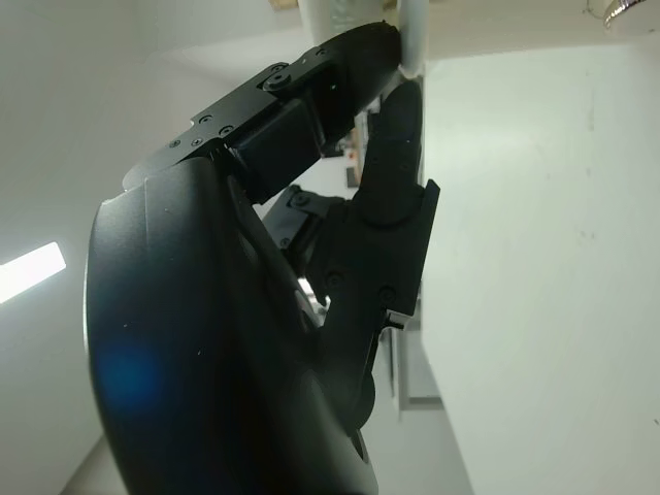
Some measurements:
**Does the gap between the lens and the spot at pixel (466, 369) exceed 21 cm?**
Yes.

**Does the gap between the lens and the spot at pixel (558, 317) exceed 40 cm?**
No.

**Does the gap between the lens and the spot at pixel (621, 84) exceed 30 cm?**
No.

